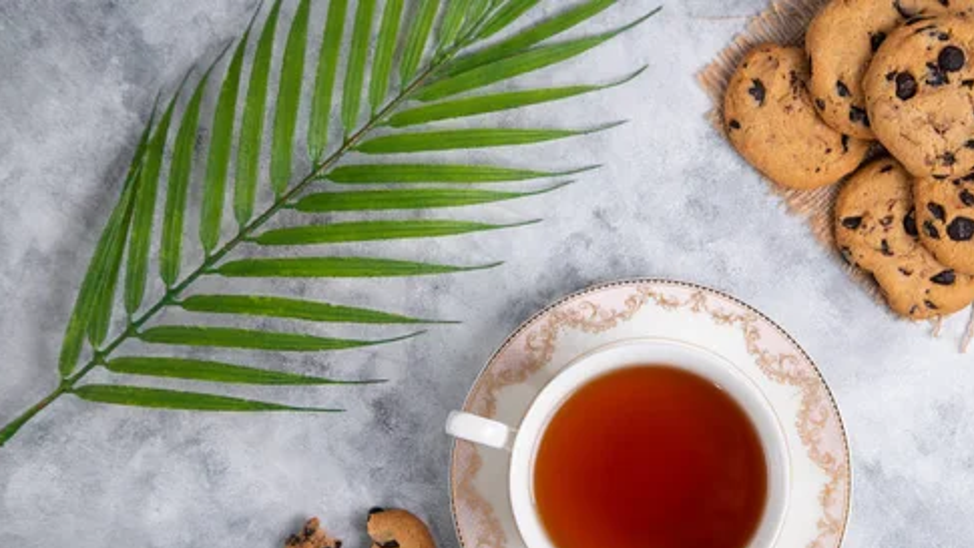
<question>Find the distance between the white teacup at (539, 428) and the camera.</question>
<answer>Approximately 0.534 m.</answer>
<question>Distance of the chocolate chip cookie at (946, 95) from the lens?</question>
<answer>Approximately 0.547 m.</answer>
